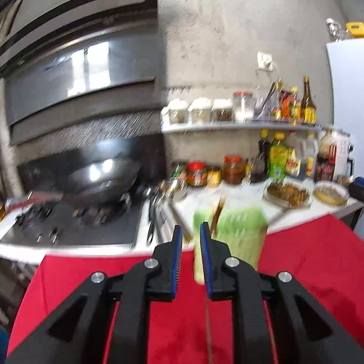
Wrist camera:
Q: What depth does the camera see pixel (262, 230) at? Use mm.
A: 272 millimetres.
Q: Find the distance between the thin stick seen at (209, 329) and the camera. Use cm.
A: Somewhere near 21.6 centimetres.
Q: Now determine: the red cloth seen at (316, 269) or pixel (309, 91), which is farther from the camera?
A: I think pixel (309, 91).
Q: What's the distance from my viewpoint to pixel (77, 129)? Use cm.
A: About 68.7 centimetres from the camera.
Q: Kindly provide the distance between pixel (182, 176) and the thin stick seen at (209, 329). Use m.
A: 0.610 metres
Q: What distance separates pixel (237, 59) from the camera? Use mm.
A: I'd say 636 millimetres.
